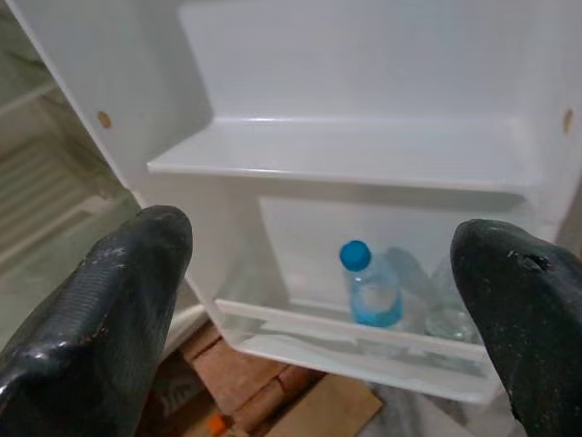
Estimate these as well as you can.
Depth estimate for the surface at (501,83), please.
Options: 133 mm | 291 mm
291 mm
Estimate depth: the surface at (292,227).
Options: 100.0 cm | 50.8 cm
50.8 cm
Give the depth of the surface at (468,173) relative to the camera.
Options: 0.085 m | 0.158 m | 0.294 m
0.294 m
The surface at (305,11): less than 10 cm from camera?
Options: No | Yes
No
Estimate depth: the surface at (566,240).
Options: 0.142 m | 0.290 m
0.290 m
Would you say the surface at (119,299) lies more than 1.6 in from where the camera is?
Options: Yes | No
Yes
